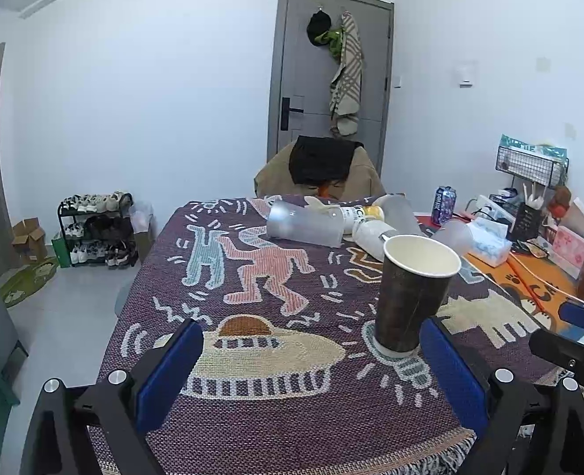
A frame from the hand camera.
**I'd like to know which is nearer the camera: the black garment located at (324, 166) or the patterned woven cloth located at (266, 407). Use a full sentence.**
Looking at the black garment located at (324, 166) and the patterned woven cloth located at (266, 407), the camera sits closer to the patterned woven cloth.

**pixel (380, 36) further from lens than pixel (384, 385)
True or false?**
True

**What's the spatial distance between pixel (503, 175) and the black garment located at (324, 166), in m? Use a full sentence.**
The 3D distance between pixel (503, 175) and the black garment located at (324, 166) comes to 0.83 metres.

**Taking pixel (396, 412) as the closer one, how much farther is pixel (442, 126), in m? Use a full sentence.**
Pixel (442, 126) is farther from the camera than pixel (396, 412) by 1.06 metres.

**Depth estimate for the dark brown paper cup located at (412, 294), please. (Unit: m) Use a full sentence.**
In camera coordinates, the dark brown paper cup located at (412, 294) has a depth of 0.24 metres.

**What's the straight distance from pixel (396, 412) over to the patterned woven cloth located at (266, 407), in m? Use a full sentence.**
The real-world distance between pixel (396, 412) and the patterned woven cloth located at (266, 407) is approximately 0.14 metres.

**Tell me the distance from the viewpoint to pixel (503, 175). (Unit: m) Use a full sentence.**
From the lens, pixel (503, 175) is about 0.91 metres away.

